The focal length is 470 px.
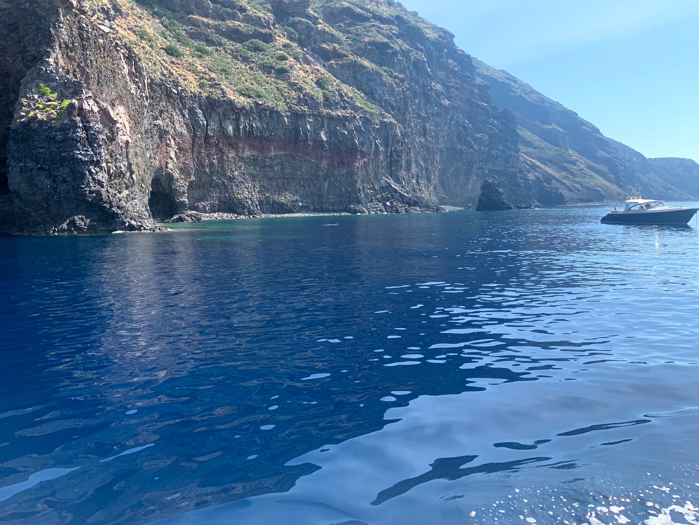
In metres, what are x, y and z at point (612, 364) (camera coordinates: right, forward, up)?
(5.95, 10.65, -2.30)

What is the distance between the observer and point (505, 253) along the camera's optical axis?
3189 centimetres

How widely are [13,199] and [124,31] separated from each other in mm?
31042

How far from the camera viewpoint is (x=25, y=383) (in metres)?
9.80

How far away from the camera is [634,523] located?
5293 millimetres

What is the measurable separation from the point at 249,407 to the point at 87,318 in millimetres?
9267

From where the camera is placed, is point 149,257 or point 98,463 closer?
point 98,463

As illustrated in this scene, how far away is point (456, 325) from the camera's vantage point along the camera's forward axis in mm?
14188

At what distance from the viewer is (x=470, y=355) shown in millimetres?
11531

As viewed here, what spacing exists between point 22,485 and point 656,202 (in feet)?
232

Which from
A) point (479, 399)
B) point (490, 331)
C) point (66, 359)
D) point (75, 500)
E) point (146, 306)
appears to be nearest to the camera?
point (75, 500)

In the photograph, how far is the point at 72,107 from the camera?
4375 centimetres

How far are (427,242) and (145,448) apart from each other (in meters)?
34.5

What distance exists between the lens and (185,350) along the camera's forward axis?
1184 centimetres

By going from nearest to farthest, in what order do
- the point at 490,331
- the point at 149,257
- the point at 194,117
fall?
1. the point at 490,331
2. the point at 149,257
3. the point at 194,117

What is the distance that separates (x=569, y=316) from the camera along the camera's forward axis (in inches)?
594

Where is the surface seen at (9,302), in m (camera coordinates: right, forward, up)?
(-12.35, 17.08, -1.45)

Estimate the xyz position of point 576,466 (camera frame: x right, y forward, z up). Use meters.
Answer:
(3.14, 6.51, -2.82)

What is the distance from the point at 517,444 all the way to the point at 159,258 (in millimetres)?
25459

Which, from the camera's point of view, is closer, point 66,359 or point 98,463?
point 98,463

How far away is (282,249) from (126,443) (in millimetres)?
27530

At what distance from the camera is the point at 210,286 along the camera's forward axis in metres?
20.2

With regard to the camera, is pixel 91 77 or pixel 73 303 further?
pixel 91 77
